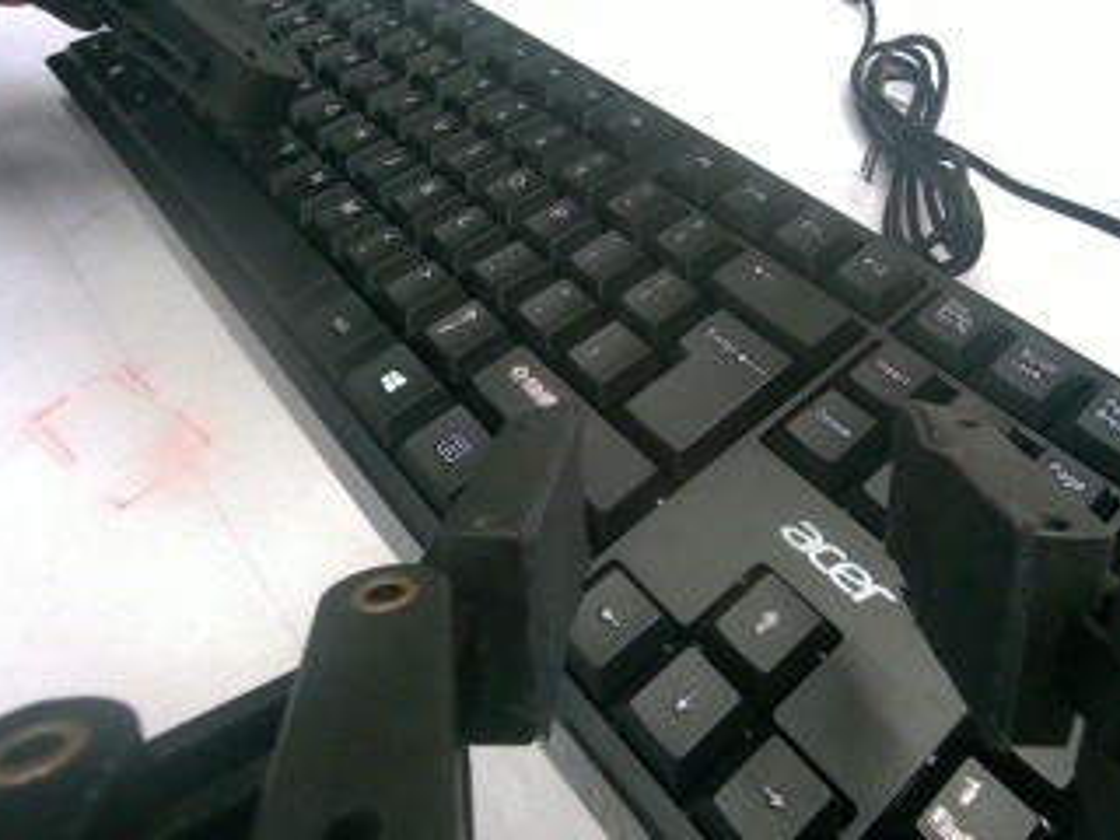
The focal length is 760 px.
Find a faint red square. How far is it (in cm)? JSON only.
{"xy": [117, 435], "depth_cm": 18.0}
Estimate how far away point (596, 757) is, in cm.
12.0
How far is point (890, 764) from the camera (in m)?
0.116
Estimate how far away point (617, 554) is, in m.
0.138
